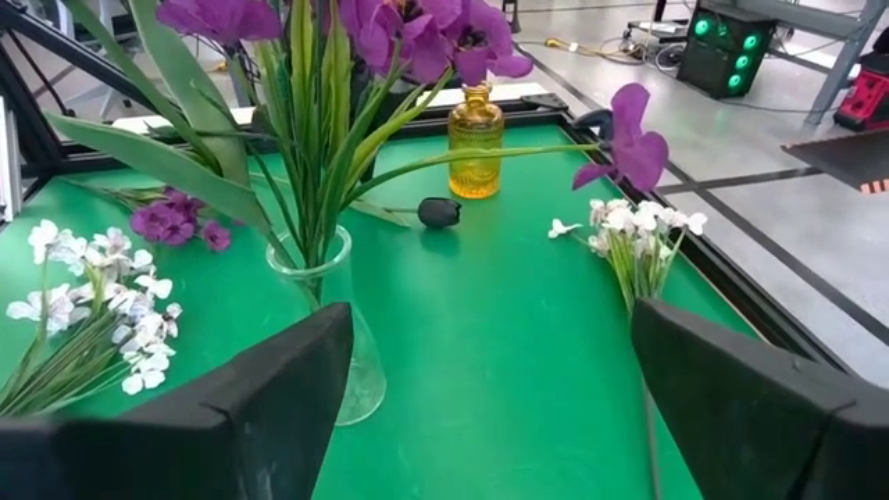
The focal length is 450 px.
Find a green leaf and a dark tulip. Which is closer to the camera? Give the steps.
Green leaf: at (156, 159), depth ≈ 15.4 cm
Dark tulip: at (439, 209), depth ≈ 50.1 cm
Comparison: 15.4 < 50.1
Closer: green leaf
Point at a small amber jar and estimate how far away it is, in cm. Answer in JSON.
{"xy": [477, 115], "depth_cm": 50.7}
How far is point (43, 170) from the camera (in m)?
0.589
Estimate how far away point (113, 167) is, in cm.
61.7
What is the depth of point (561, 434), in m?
0.320
